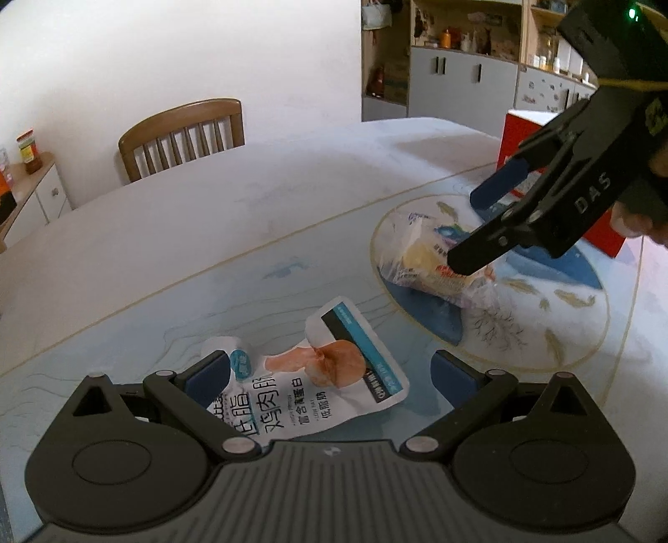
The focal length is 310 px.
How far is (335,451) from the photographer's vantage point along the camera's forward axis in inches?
2.31

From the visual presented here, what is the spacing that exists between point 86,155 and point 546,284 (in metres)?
1.182

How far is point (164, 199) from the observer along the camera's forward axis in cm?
35.1

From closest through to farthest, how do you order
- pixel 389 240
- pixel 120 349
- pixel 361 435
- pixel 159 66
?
1. pixel 361 435
2. pixel 120 349
3. pixel 389 240
4. pixel 159 66

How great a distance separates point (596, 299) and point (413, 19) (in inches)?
108.55

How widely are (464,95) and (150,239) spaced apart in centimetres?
239.0

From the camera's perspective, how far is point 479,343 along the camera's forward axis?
0.188 meters

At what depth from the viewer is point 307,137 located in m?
0.503

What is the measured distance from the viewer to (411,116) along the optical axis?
2.398 m

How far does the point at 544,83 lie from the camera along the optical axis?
1338 millimetres

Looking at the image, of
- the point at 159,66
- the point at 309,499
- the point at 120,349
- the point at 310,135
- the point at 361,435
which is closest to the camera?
the point at 309,499

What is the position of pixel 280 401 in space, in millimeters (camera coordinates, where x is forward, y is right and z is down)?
(157, -27, 62)

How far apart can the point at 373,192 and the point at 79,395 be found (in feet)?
1.083

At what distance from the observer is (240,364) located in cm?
17.4

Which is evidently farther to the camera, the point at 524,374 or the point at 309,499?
the point at 524,374

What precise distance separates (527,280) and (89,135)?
1.155 meters

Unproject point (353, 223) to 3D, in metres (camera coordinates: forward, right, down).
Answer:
(0.294, 0.021, -0.056)

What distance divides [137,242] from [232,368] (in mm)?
202

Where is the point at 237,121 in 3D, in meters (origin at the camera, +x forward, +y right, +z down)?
(0.962, -0.324, -0.559)

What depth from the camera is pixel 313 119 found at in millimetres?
1181

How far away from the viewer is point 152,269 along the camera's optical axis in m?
0.248

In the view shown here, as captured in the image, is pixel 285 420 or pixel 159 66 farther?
pixel 159 66

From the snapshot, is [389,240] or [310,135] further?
[310,135]
